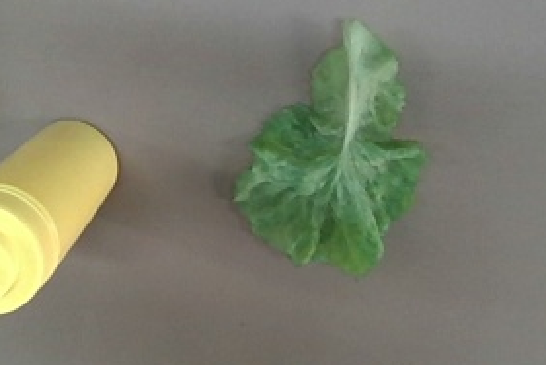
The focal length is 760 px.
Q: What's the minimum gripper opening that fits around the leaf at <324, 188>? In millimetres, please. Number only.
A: 108
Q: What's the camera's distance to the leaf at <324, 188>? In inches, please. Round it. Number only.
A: 20
